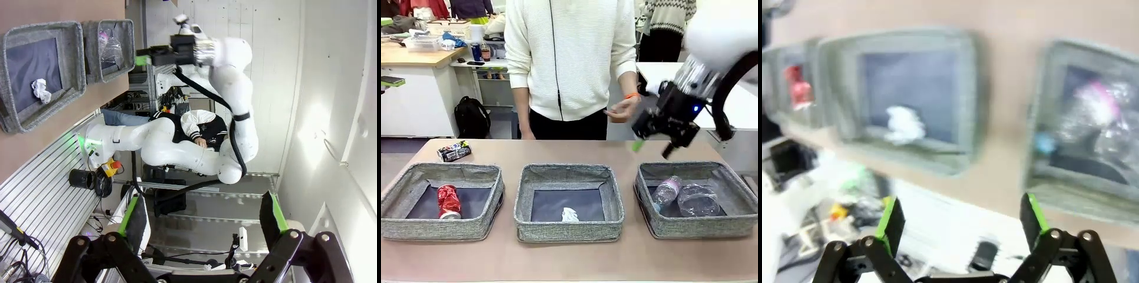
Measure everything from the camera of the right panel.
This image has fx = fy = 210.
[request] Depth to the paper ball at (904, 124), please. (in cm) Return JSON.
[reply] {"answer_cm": 38.5}
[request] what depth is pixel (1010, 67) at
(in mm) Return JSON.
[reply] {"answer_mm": 297}
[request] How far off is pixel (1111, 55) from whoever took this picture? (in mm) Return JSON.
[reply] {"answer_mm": 203}
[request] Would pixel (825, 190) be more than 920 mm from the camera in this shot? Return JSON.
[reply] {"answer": false}
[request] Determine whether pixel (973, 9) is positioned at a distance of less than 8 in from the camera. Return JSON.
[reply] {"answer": false}
